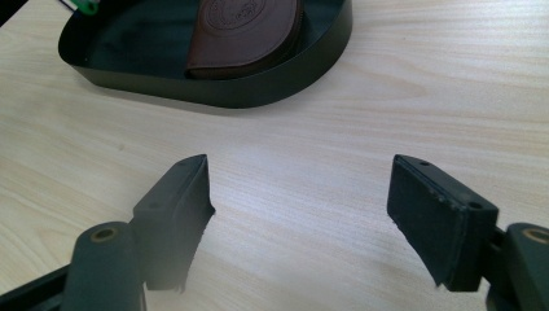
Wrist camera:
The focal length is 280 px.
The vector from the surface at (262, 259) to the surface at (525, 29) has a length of 21 cm.
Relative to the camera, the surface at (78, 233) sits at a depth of 19 cm.
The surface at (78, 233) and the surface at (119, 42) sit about 21 cm from each other.
